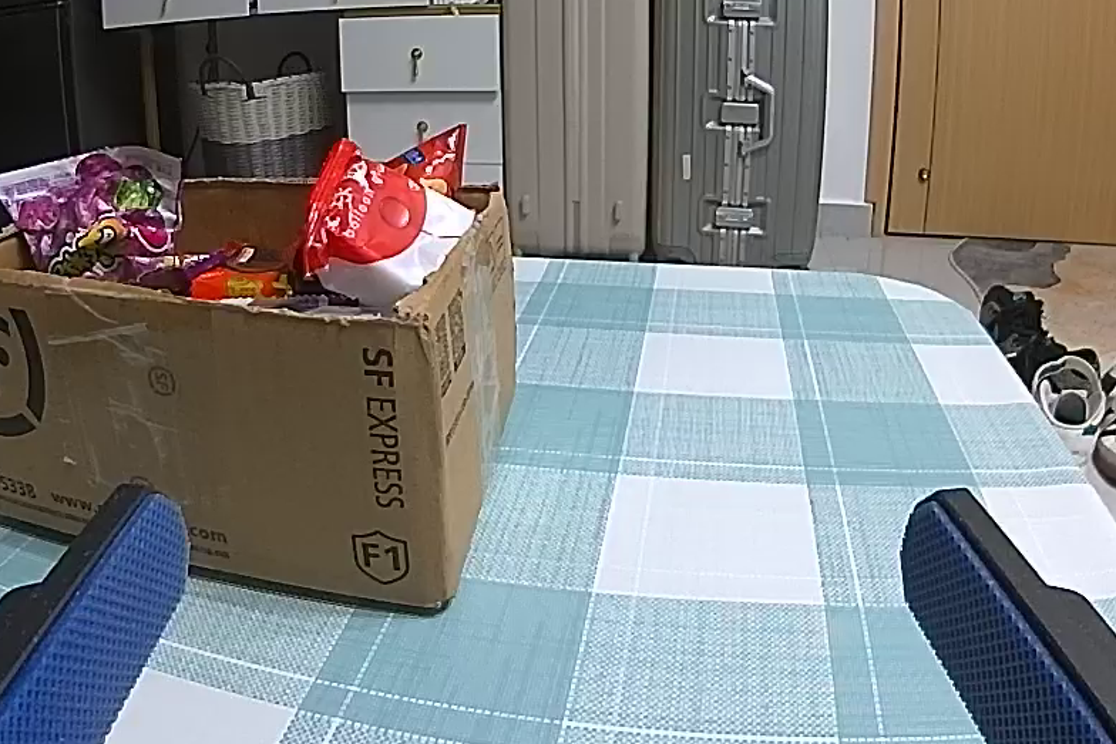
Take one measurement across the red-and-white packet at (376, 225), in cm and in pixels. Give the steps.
Actual size ≈ 5.1 cm
Endpoints: (335, 291), (410, 173)
Apparent size = sqrt((410 - 335)^2 + (291 - 173)^2) = 140 px
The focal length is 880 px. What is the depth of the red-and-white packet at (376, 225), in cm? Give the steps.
Depth = focal length * actual size / apparent size = 880 * 5.1 / 140 = 32.1 cm
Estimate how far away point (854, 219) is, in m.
2.18
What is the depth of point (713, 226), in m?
1.74
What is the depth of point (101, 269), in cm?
31.0
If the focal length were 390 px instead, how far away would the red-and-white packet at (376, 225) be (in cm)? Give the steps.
Depth = focal length * actual size / apparent size = 390 * 5.1 / 140 = 14.2 cm
